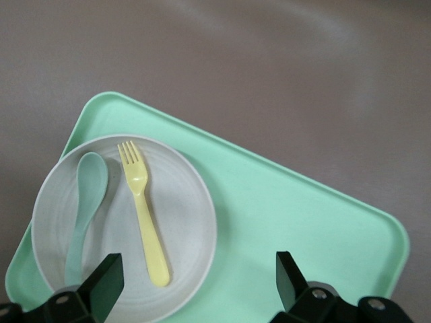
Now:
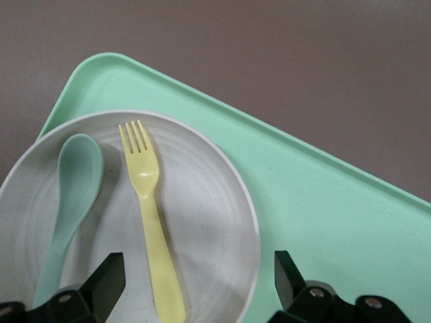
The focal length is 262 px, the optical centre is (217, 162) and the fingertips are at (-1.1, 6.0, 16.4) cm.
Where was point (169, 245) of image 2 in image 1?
[156, 228]
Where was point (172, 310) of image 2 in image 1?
[160, 275]
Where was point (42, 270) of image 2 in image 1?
[69, 248]
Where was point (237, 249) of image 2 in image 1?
[204, 230]
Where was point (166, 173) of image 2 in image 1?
[152, 177]
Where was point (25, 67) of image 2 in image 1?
[50, 103]
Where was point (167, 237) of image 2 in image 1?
[155, 223]
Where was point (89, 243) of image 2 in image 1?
[100, 227]
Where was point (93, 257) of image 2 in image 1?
[103, 238]
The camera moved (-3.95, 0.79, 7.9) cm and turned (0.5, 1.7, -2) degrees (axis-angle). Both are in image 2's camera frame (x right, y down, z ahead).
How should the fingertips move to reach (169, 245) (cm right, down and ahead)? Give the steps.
Match in image 1: (156, 228)
Lens distortion: small
Without the rotation = (156, 228) rotated by (-0.5, -1.7, 2) degrees = (145, 229)
Shift in x = 145 − 169 = -24 px
Pixels from centre = 145 − 217 = -72 px
Depth = (focal length × move right − pixels from centre × move ahead) ÷ shift = (262 × (-3.95) − (-72) × 7.9) ÷ (-24) = (-1034.9 − (-568.8)) ÷ (-24) = -466.1 ÷ (-24) = 19.4 cm
Right of the camera = (x − centre x) × depth ÷ focal length = (169 − 217) × 19.4 ÷ 262 = -3.6 cm
Down from the camera = (y − centre y) × depth ÷ focal length = (245 − 162) × 19.4 ÷ 262 = 6.1 cm
From the fingertips = (right, down, depth) − fingertips = (-3.6, 6.1, 19.4) − (-1.1, 6.0, 16.4) = (-2.5, 0.1, 3.0) cm
Between the fingers? no
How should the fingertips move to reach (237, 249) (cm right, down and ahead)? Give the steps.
Match in image 1: (204, 230)
Lens distortion: small
Without the rotation = (204, 230) rotated by (-0.5, -1.7, 2) degrees = (194, 232)
Shift in x = 194 − 237 = -43 px
Pixels from centre = 194 − 217 = -23 px
Depth = (focal length × move right − pixels from centre × move ahead) ÷ shift = (262 × (-3.95) − (-23) × 7.9) ÷ (-43) = (-1034.9 − (-181.7)) ÷ (-43) = -853.2 ÷ (-43) = 19.8 cm
Right of the camera = (x − centre x) × depth ÷ focal length = (237 − 217) × 19.8 ÷ 262 = 1.5 cm
Down from the camera = (y − centre y) × depth ÷ focal length = (249 − 162) × 19.8 ÷ 262 = 6.6 cm
From the fingertips = (right, down, depth) − fingertips = (1.5, 6.6, 19.8) − (-1.1, 6.0, 16.4) = (2.6, 0.6, 3.4) cm
Between the fingers? no
